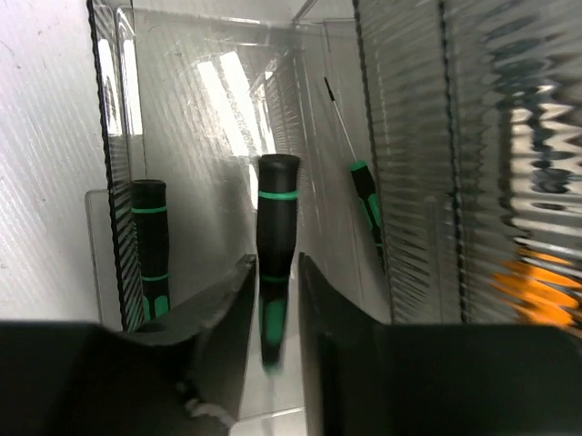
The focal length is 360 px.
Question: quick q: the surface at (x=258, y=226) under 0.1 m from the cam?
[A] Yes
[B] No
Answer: B

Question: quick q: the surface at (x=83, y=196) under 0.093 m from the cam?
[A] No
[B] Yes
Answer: A

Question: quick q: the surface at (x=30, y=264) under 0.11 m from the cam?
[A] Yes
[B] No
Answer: B

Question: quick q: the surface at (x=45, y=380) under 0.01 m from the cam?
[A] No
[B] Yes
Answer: A

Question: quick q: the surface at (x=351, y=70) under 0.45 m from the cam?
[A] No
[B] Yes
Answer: B

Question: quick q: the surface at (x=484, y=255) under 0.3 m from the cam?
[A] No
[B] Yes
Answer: B

